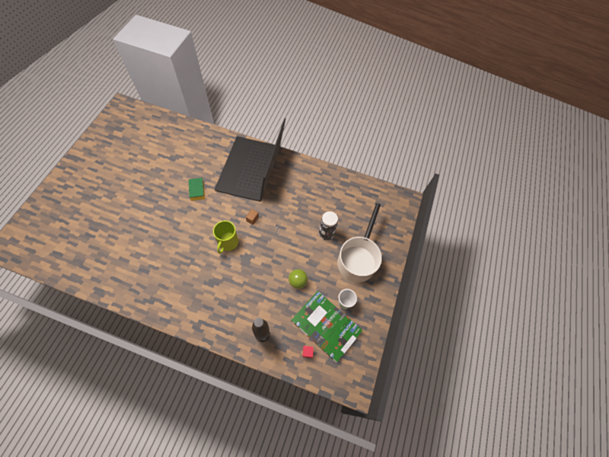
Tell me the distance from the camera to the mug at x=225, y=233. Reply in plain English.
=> It's 1.56 metres away.
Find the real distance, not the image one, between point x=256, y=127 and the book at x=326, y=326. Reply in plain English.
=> They're about 1.76 metres apart.
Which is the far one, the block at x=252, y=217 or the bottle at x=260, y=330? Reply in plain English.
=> The block is the farther one.
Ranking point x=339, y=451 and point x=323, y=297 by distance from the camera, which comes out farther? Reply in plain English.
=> Point x=339, y=451, it's more distant.
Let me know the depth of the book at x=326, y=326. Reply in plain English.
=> Somewhere near 1.39 metres.
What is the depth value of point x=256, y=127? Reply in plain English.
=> Close to 2.66 metres.
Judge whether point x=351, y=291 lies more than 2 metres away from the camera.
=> no
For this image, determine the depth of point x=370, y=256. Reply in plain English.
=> I'd say 1.54 metres.
